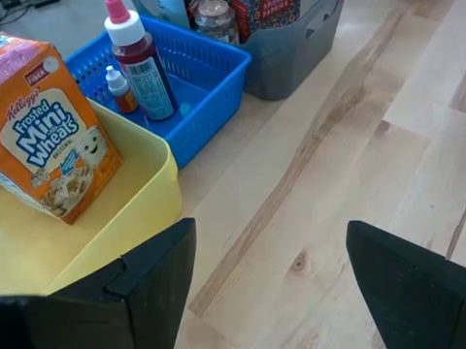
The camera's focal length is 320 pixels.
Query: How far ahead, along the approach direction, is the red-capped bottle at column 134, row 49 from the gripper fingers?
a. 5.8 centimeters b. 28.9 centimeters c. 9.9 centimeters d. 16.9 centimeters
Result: d. 16.9 centimeters
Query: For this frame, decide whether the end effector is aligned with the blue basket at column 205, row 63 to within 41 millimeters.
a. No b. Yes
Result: a. No
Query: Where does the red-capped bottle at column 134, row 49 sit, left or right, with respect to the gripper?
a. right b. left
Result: b. left
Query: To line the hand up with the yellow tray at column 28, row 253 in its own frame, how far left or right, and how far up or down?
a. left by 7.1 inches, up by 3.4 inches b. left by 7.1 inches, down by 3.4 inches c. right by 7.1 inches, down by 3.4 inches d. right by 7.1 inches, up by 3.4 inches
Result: b. left by 7.1 inches, down by 3.4 inches
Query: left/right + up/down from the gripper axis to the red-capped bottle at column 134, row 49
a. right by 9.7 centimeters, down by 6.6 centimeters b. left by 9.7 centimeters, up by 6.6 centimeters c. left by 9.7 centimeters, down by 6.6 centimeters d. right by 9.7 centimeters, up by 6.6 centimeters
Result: b. left by 9.7 centimeters, up by 6.6 centimeters
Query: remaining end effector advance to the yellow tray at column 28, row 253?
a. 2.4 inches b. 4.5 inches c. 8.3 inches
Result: b. 4.5 inches
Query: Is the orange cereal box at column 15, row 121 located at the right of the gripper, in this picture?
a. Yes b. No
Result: b. No
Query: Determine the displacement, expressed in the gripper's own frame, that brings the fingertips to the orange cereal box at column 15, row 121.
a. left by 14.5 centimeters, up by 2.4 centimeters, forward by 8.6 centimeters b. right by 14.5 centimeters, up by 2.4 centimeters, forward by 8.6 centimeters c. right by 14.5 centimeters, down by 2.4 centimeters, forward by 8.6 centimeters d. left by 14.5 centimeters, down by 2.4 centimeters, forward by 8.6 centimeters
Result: a. left by 14.5 centimeters, up by 2.4 centimeters, forward by 8.6 centimeters
